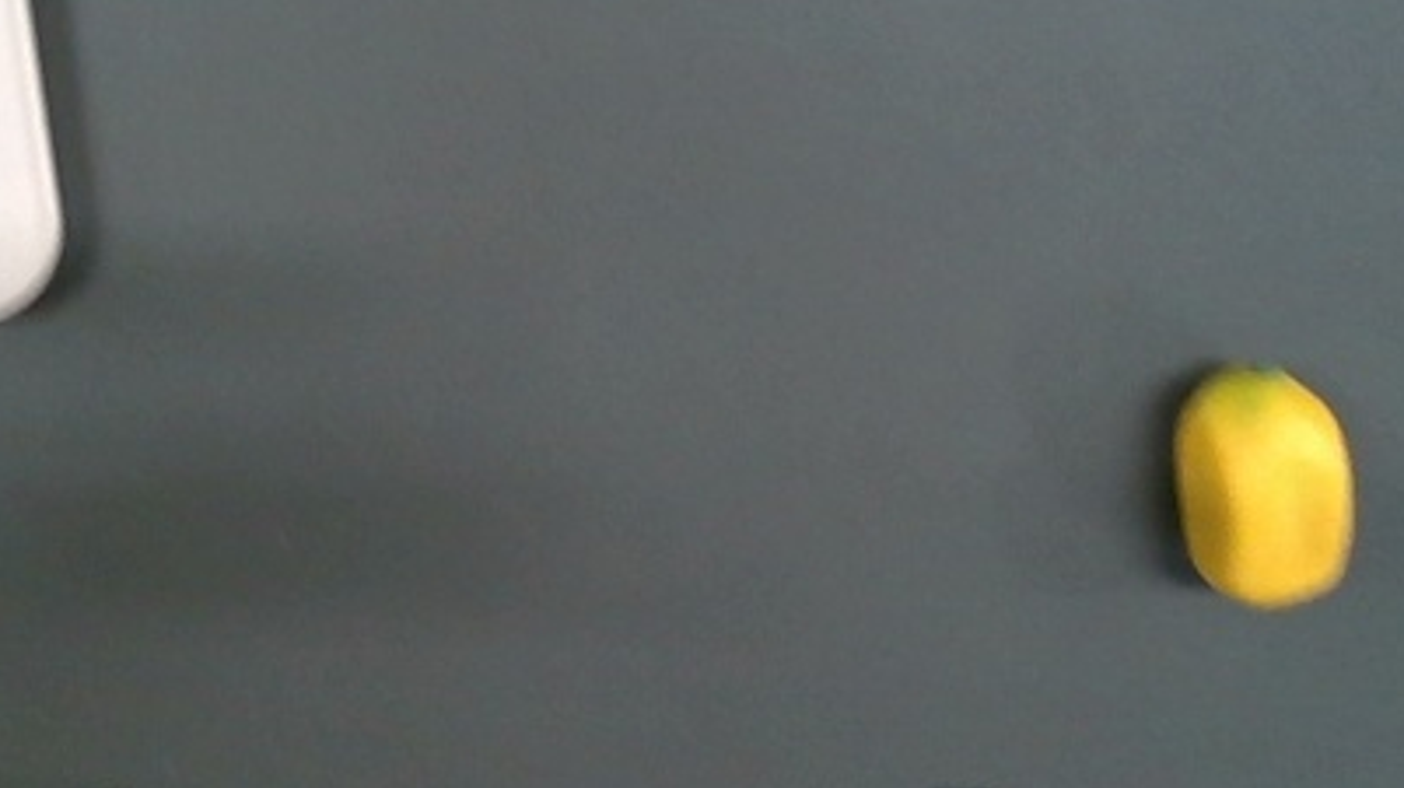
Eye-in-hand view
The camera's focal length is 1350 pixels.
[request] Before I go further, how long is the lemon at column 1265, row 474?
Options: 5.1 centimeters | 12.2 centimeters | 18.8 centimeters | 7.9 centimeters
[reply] 7.9 centimeters
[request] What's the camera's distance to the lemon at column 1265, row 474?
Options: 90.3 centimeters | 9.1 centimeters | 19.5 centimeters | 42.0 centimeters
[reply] 42.0 centimeters
